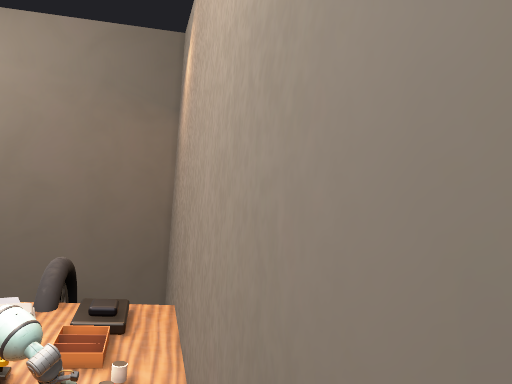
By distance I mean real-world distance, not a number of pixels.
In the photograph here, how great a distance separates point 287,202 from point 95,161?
9.650 ft

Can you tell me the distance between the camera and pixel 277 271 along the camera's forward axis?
0.62 meters

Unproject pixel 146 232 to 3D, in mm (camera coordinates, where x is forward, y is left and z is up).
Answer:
(3413, 764, -283)

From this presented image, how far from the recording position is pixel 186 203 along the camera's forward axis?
2.19m

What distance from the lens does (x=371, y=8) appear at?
1.317ft

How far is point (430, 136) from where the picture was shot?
0.30 meters

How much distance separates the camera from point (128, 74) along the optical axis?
3320 millimetres

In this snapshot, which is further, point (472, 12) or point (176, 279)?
point (176, 279)

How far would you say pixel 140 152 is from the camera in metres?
3.37

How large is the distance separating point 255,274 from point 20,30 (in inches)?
121.52

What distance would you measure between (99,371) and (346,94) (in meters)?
1.53

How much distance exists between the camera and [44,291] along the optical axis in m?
2.28

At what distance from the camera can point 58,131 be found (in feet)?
10.66

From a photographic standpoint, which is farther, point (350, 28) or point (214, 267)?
point (214, 267)

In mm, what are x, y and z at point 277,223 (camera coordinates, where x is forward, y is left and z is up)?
(642, -28, -41)

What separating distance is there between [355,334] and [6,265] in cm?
335.4

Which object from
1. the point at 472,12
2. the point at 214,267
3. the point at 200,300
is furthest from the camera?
the point at 200,300

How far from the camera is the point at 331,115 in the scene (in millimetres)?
475

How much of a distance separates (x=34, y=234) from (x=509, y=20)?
343.7cm

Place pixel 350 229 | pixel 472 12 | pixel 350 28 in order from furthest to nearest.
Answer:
pixel 350 28
pixel 350 229
pixel 472 12

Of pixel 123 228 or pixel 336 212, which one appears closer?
pixel 336 212

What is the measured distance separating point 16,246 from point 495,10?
3474 millimetres

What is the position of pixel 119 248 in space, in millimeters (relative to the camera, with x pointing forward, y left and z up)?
(3381, 944, -391)
